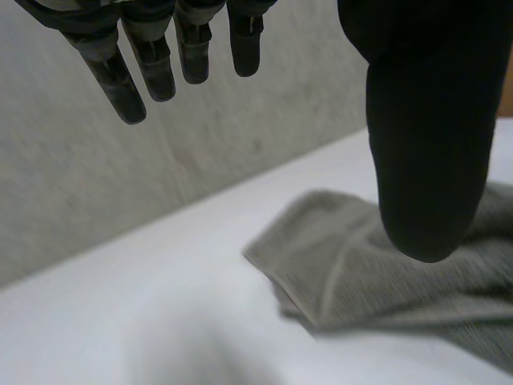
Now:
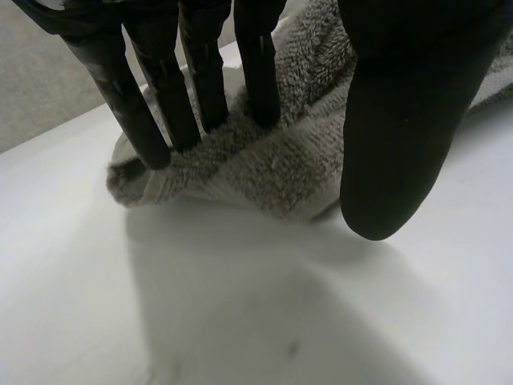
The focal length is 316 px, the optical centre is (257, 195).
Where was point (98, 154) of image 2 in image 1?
[37, 336]
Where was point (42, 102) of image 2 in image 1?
[0, 264]
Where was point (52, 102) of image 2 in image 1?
[10, 263]
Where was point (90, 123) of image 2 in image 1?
[43, 289]
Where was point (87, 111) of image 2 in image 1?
[44, 271]
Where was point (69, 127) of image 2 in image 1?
[20, 292]
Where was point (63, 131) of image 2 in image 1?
[13, 297]
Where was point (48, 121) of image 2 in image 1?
[2, 281]
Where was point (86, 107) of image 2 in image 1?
[45, 266]
